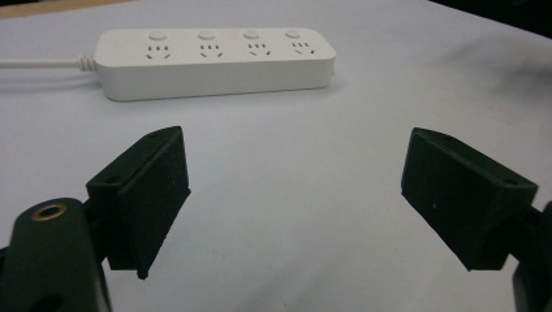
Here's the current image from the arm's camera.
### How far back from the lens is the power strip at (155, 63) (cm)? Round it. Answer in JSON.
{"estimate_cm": 22}

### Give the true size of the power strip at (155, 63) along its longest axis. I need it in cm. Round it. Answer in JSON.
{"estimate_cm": 20}

